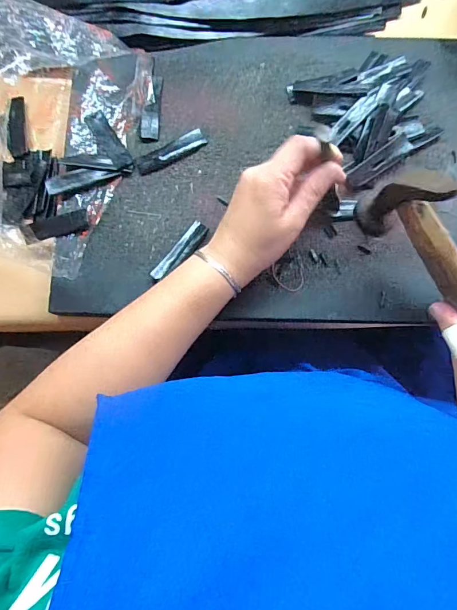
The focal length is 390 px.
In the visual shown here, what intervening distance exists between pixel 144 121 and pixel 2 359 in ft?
1.266

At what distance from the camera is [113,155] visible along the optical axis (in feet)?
1.263

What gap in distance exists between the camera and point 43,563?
0.526 ft

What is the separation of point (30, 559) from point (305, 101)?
1.357 feet

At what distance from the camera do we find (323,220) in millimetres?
371

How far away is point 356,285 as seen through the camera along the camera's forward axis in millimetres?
366

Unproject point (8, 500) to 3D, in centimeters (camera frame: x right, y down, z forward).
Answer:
(-12.6, 11.2, 22.2)

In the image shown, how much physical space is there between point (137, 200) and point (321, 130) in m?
0.194

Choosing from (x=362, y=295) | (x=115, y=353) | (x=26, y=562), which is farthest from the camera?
(x=362, y=295)

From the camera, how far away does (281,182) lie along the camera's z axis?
0.299 metres

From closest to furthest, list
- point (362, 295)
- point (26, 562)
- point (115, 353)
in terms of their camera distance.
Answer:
point (26, 562) → point (115, 353) → point (362, 295)

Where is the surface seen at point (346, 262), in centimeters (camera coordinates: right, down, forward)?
(11.2, -4.0, 36.9)

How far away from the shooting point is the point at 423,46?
397 millimetres

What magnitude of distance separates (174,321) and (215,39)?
0.303 m

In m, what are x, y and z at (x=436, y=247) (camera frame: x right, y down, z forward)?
(0.161, -0.044, 0.302)

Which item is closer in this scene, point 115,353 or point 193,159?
point 115,353

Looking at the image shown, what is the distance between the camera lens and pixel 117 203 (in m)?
0.382

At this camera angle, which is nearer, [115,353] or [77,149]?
[115,353]

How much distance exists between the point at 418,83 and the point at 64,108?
1.176ft

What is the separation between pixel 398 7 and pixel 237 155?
0.833ft

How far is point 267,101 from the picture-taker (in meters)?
0.396

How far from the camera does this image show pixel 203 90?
0.401 m
